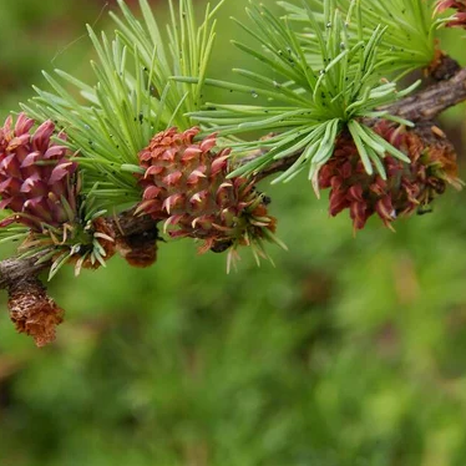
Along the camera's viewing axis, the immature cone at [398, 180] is 16.6 centimetres out.
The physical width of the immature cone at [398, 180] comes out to 1.3 centimetres.
